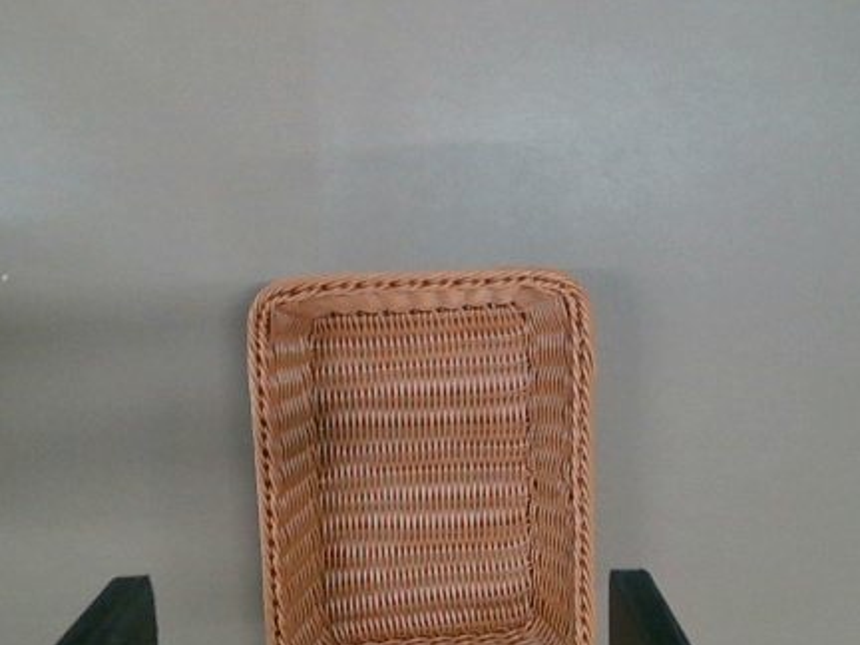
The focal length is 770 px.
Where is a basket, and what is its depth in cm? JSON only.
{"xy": [289, 482], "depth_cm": 57.9}
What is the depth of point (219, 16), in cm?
57.9
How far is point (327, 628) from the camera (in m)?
0.629
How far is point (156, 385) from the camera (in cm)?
61.1
